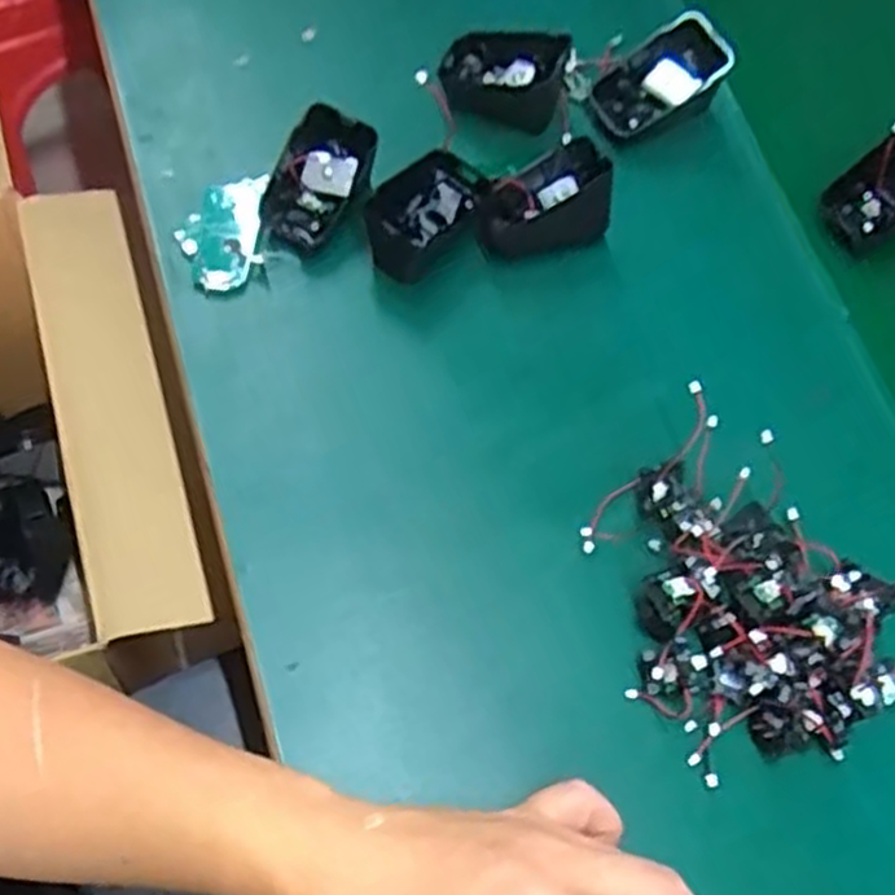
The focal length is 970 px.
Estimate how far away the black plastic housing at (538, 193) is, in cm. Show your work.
Edge pixels: (477, 199), (612, 198)
Actual size ≈ 7.2 cm
Size in pixels = √((612 − 477)² + (199 − 198)²) = 135 px
Distance from the camera = focal length × actual size / size in pixels = 970 × 7.2 / 135 = 51.7 cm
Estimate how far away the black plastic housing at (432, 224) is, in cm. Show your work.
Edge pixels: (375, 267), (475, 169)
Actual size ≈ 7.6 cm
Size in pixels = √((475 − 375)² + (267 − 169)²) = 140 px
Distance from the camera = focal length × actual size / size in pixels = 970 × 7.6 / 140 = 52.7 cm
